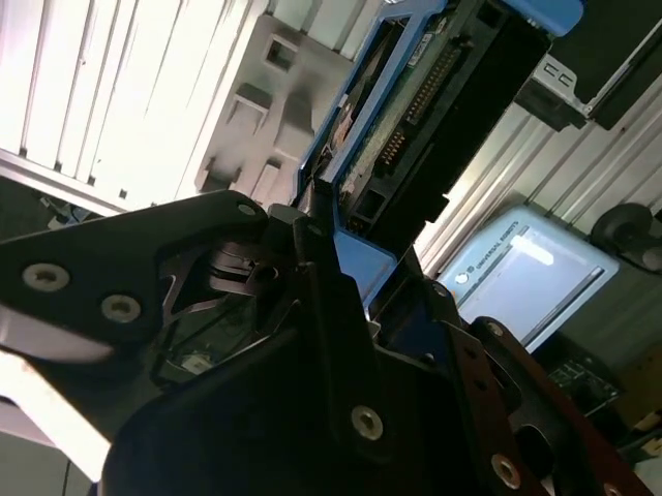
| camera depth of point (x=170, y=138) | 0.488 m |
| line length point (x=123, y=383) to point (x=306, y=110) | 0.413 m |
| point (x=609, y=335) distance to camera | 1.855 m |
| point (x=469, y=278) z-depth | 0.564 m |
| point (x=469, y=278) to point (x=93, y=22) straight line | 0.537 m |
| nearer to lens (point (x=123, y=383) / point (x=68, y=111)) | point (x=123, y=383) |
